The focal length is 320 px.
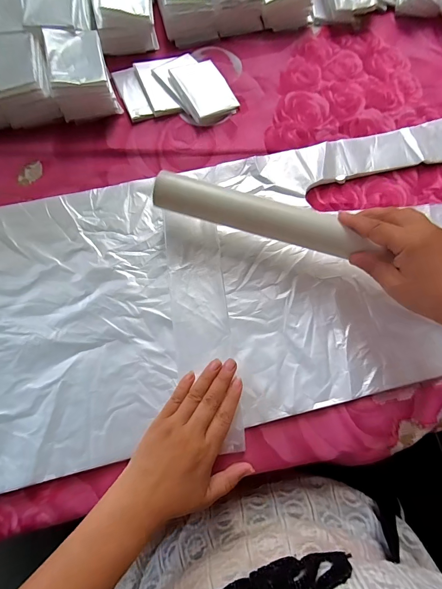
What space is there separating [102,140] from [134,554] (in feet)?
1.45

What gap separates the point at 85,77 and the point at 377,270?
38.8 centimetres

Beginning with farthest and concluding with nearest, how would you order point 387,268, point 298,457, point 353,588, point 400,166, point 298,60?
point 298,60, point 400,166, point 298,457, point 387,268, point 353,588

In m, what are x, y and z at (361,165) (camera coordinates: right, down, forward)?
(0.177, -0.163, 0.404)

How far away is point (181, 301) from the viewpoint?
35.8cm

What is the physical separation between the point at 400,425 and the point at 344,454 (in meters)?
0.07

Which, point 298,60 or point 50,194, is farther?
point 298,60

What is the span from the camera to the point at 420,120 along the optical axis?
42.9 centimetres

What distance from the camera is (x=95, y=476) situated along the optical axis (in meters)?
0.32

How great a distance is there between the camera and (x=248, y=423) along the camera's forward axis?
33.1 centimetres

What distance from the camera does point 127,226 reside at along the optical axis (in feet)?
1.24

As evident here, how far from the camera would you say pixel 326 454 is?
0.33 m

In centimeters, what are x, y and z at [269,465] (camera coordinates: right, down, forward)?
(5.0, 17.6, 33.0)

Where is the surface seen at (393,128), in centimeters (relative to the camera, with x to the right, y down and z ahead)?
(22.9, -22.0, 42.6)

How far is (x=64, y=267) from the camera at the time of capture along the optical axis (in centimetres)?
36.3

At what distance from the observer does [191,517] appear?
0.36 m

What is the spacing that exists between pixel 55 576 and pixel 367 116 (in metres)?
0.58

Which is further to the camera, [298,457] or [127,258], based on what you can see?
[127,258]

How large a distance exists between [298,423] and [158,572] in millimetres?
212

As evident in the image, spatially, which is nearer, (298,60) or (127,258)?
(127,258)

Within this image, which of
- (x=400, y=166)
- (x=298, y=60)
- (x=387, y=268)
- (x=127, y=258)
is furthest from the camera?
(x=298, y=60)

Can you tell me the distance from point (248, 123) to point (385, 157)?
181mm

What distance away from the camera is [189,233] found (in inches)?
14.82
